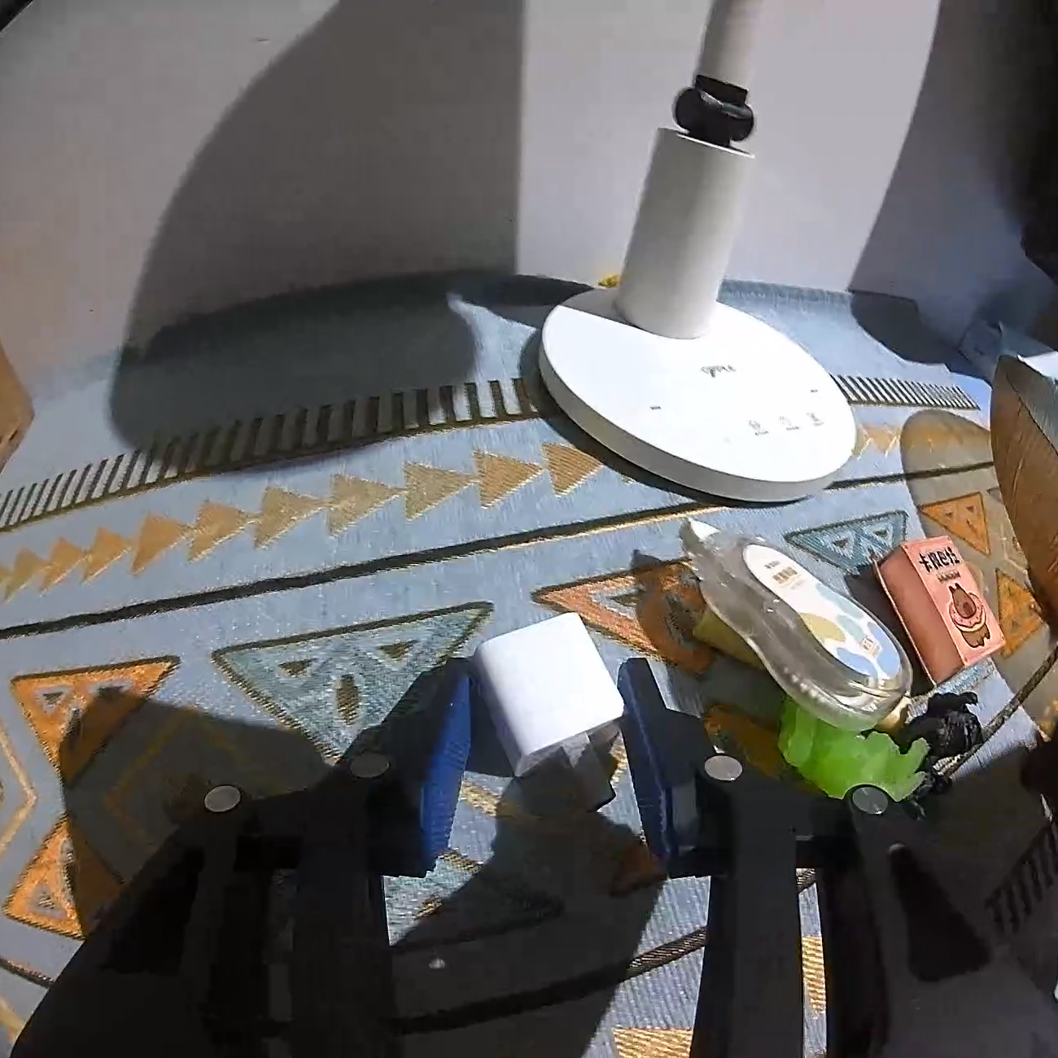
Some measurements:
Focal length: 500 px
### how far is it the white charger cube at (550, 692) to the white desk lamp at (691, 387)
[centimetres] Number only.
14.9

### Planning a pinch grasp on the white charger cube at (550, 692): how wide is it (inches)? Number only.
1.0

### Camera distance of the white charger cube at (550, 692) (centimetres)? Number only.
10.2

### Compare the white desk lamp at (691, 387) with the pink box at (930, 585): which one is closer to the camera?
pink box

